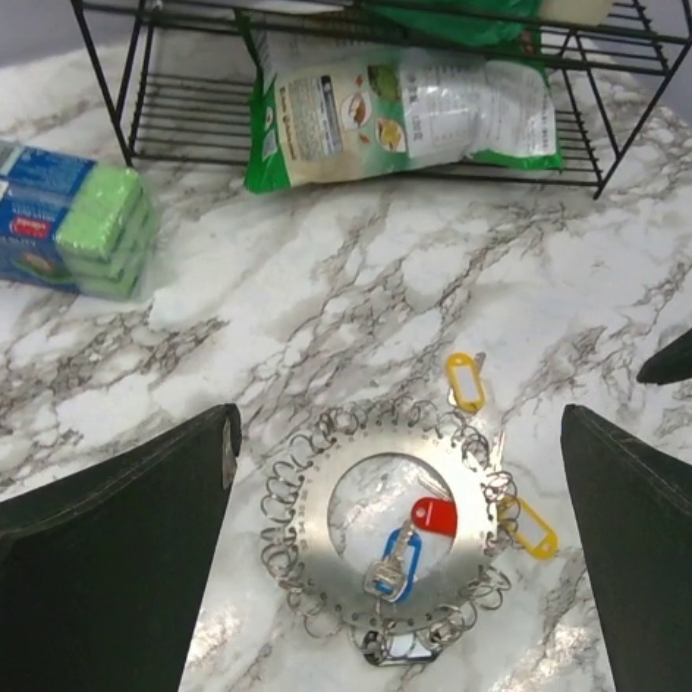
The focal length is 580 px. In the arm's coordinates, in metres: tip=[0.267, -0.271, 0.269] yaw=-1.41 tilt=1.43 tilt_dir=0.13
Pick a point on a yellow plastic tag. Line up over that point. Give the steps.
Yellow plastic tag: at (459, 365)
Where the gripper would land: (338, 580)
Error right in the picture ≈ 0.081 m
Error up in the picture ≈ 0.158 m
Picture right, in the arm's axes = (cos(yaw), sin(yaw)) = (cos(-1.41), sin(-1.41)) = (0.160, -0.987)
Picture up, in the arm's axes = (-sin(yaw), cos(yaw)) = (0.987, 0.160)
Move = error right * picture right + error up * picture up = 0.081 * (0.160, -0.987) + 0.158 * (0.987, 0.160) = (0.169, -0.055) m
Target = tip + move = (0.267, -0.271) + (0.169, -0.055) = (0.436, -0.326) m
Length of the move = sqrt(0.169^2 + (-0.055)^2) = 0.178 m
Lined up to begin with (within 0.02 m)? 0.178 >= 0.02, so no
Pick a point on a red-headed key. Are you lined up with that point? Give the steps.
Red-headed key: at (434, 515)
Where the gripper would land: (338, 580)
Error right in the picture ≈ 0.061 m
Error up in the picture ≈ 0.043 m
Picture right, in the arm's axes = (cos(yaw), sin(yaw)) = (cos(-1.41), sin(-1.41)) = (0.160, -0.987)
Picture up, in the arm's axes = (-sin(yaw), cos(yaw)) = (0.987, 0.160)
Move = error right * picture right + error up * picture up = 0.061 * (0.160, -0.987) + 0.043 * (0.987, 0.160) = (0.052, -0.053) m
Target = tip + move = (0.267, -0.271) + (0.052, -0.053) = (0.319, -0.324) m
Length of the move = sqrt(0.052^2 + (-0.053)^2) = 0.074 m
Lined up (within 0.02 m)? 0.074 >= 0.02, so no
